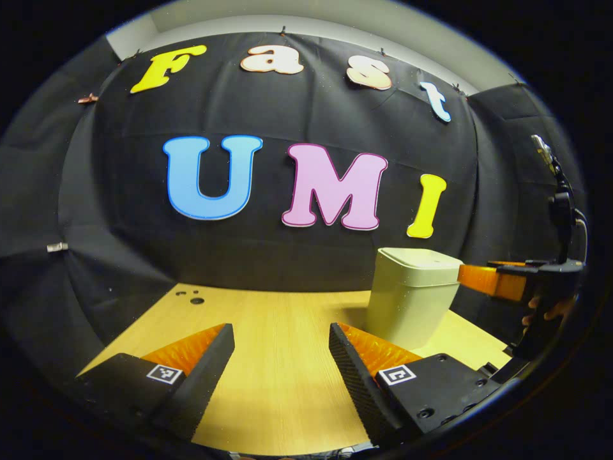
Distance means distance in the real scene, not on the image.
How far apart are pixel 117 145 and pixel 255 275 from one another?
813mm

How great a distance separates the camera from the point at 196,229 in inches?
24.99

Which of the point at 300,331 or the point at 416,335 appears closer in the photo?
the point at 416,335

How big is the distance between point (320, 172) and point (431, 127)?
54.8 centimetres

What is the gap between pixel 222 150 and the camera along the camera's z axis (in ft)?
1.910

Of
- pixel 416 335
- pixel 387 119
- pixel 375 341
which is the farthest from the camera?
pixel 387 119

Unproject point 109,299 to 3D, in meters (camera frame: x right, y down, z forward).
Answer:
(-0.771, 0.314, 0.479)

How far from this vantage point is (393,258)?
16.56 inches

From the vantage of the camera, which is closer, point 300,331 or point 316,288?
point 300,331

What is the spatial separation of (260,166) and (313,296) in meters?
0.596

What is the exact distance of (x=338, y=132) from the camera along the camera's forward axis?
63.5cm

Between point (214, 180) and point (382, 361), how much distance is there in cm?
67.5

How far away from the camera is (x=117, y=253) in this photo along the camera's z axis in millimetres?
541

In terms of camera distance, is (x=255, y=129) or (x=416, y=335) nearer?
(x=416, y=335)

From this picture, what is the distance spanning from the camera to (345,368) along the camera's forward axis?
0.099 metres

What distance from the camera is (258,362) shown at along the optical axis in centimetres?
37.5

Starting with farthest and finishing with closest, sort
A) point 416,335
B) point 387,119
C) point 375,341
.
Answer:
1. point 387,119
2. point 416,335
3. point 375,341

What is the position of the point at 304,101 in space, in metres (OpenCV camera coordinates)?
(0.011, -0.509, 0.588)

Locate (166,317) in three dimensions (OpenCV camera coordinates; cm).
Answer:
(-42.7, 31.4, 47.1)

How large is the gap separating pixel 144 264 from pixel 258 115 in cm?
78.0

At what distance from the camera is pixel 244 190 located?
62.9 cm

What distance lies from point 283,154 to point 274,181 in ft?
0.344

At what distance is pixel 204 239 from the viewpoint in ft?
2.135
